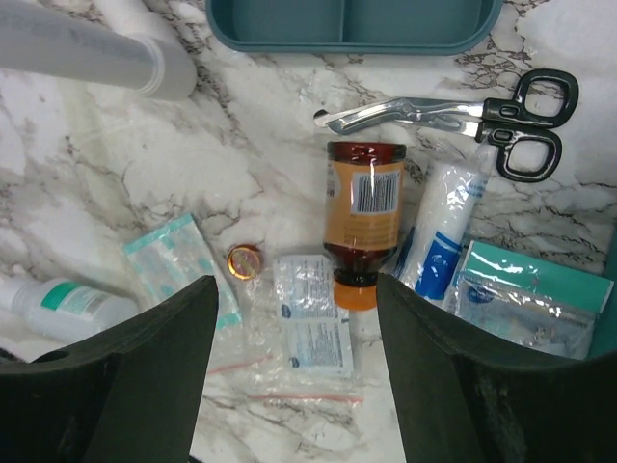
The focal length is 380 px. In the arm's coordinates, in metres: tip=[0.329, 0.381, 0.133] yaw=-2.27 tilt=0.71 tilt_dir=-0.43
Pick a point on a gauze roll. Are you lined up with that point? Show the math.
Gauze roll: at (455, 187)
Spot straight below the gripper: (328, 242)
Gap right in the picture ~ 0.070 m
Gap up in the picture ~ 0.032 m
Picture right, in the arm's axes = (cos(yaw), sin(yaw)) = (cos(-2.27), sin(-2.27)) = (-0.644, -0.765)
Picture up, in the arm's axes = (-sin(yaw), cos(yaw)) = (0.765, -0.644)
Move = gap right * picture right + gap up * picture up = 0.070 * (-0.644, -0.765) + 0.032 * (0.765, -0.644) = (-0.021, -0.074) m
Goal = tip + move = (0.329, 0.381) + (-0.021, -0.074) = (0.308, 0.307) m
Length of the move = sqrt((-0.021)**2 + (-0.074)**2) = 0.077 m
Lined up (within 0.02 m)? 0.077 >= 0.02, so no
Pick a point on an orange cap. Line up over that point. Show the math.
Orange cap: at (352, 298)
Spot straight below the gripper: (328, 242)
Gap right in the picture ~ 0.014 m
Gap up in the picture ~ -0.035 m
Picture right, in the arm's axes = (cos(yaw), sin(yaw)) = (cos(-2.27), sin(-2.27)) = (-0.644, -0.765)
Picture up, in the arm's axes = (-sin(yaw), cos(yaw)) = (0.765, -0.644)
Move = gap right * picture right + gap up * picture up = 0.014 * (-0.644, -0.765) + (-0.035) * (0.765, -0.644) = (-0.036, 0.012) m
Goal = tip + move = (0.329, 0.381) + (-0.036, 0.012) = (0.293, 0.393) m
Length of the move = sqrt((-0.036)**2 + 0.012**2) = 0.038 m
Lined up before the move (within 0.02 m)? 0.038 >= 0.02, so no
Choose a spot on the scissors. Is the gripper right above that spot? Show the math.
Scissors: at (506, 124)
Spot straight below the gripper: (328, 242)
Gap right in the picture ~ 0.099 m
Gap up in the picture ~ 0.067 m
Picture right, in the arm's axes = (cos(yaw), sin(yaw)) = (cos(-2.27), sin(-2.27)) = (-0.644, -0.765)
Picture up, in the arm's axes = (-sin(yaw), cos(yaw)) = (0.765, -0.644)
Move = gap right * picture right + gap up * picture up = 0.099 * (-0.644, -0.765) + 0.067 * (0.765, -0.644) = (-0.013, -0.119) m
Goal = tip + move = (0.329, 0.381) + (-0.013, -0.119) = (0.316, 0.262) m
Length of the move = sqrt((-0.013)**2 + (-0.119)**2) = 0.120 m
Lined up (within 0.02 m)? 0.120 >= 0.02, so no
